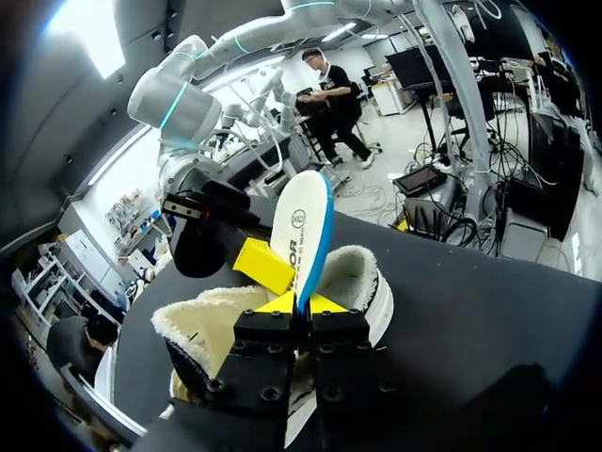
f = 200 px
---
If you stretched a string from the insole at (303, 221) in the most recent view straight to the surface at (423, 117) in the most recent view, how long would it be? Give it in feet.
11.5ft or so.
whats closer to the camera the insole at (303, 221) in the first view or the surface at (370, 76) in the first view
the insole at (303, 221) in the first view
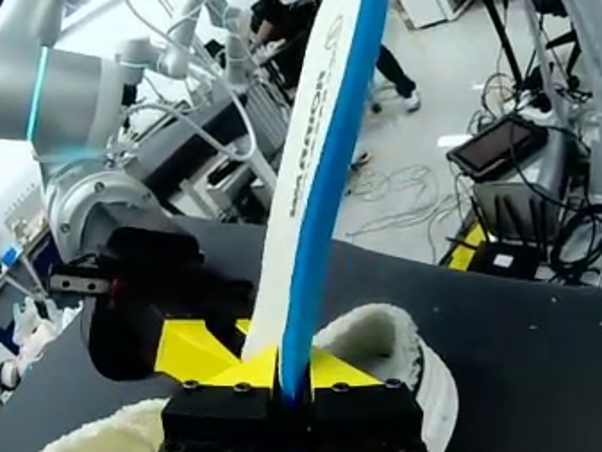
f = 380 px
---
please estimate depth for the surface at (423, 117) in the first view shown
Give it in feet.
8.1ft from the camera.
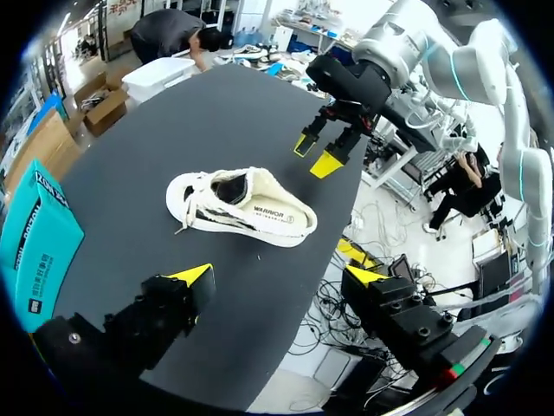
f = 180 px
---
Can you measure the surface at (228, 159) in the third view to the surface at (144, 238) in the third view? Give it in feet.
That's roughly 0.8ft.
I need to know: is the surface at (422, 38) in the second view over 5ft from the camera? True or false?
true
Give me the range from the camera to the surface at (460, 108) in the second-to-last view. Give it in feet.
I'd say 6.3ft.
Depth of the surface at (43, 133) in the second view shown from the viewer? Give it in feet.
Estimated at 0.9ft.
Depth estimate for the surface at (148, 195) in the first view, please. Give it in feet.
That's 11.6ft.
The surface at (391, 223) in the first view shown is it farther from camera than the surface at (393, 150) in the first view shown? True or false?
false
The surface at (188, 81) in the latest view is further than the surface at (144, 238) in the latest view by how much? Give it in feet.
It's 0.8ft farther away.
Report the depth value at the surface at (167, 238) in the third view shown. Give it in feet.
I'd estimate 0.9ft.
